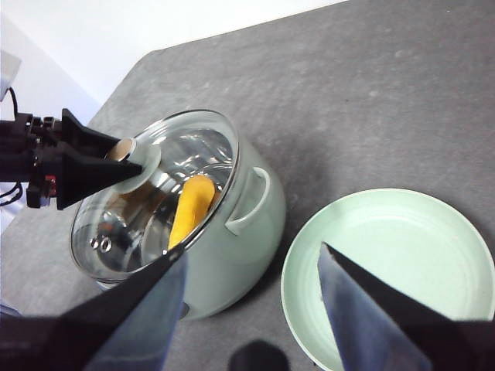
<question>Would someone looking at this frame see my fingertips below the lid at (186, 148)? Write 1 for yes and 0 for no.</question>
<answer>1.</answer>
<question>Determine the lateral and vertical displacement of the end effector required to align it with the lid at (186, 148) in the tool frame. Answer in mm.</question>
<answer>Left 98 mm / down 62 mm.</answer>
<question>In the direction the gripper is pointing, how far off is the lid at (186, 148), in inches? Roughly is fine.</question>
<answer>15 in.</answer>
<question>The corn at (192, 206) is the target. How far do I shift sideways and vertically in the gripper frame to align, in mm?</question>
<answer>Left 77 mm / down 115 mm.</answer>
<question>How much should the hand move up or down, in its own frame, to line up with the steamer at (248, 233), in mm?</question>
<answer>Down 108 mm.</answer>
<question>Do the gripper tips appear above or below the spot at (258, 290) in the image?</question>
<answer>Above.</answer>
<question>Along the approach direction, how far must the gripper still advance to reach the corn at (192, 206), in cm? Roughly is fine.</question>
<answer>29 cm.</answer>
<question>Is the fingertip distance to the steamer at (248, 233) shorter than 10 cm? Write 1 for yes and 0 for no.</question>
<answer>0</answer>
